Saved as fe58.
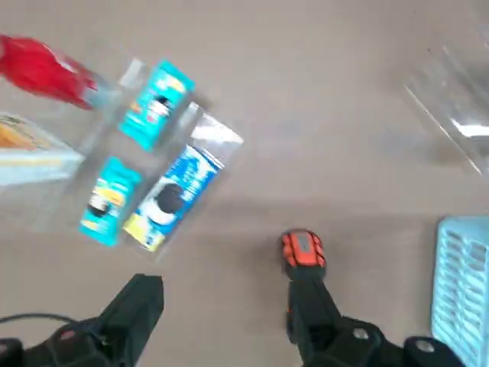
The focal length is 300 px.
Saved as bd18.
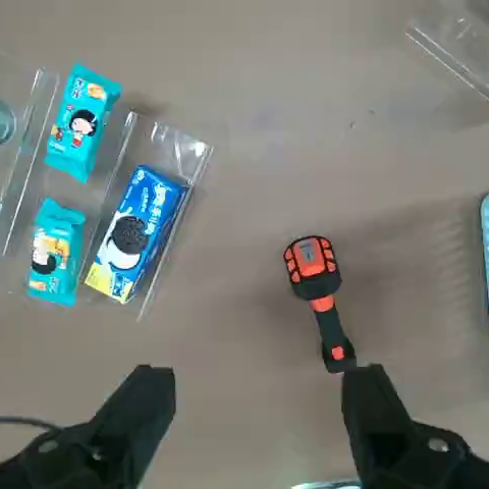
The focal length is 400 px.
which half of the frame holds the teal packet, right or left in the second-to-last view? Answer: left
